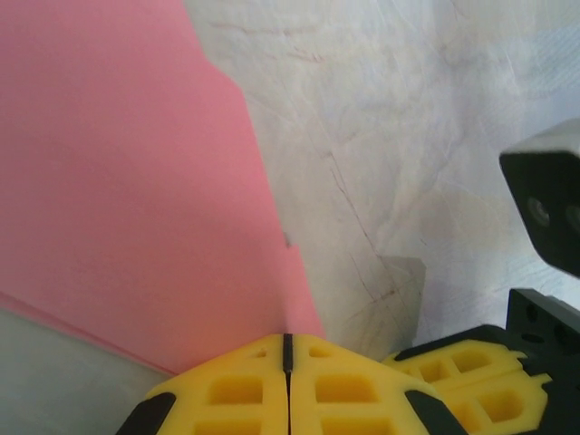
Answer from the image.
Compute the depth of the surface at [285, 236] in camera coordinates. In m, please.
0.090 meters
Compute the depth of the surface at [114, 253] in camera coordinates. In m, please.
0.065 meters
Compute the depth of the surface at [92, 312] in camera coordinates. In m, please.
0.065 meters
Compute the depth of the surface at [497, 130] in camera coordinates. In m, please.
0.156 meters
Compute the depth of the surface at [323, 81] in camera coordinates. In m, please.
0.090 meters
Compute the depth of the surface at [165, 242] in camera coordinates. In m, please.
0.071 meters
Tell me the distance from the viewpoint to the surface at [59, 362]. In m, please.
0.063 meters
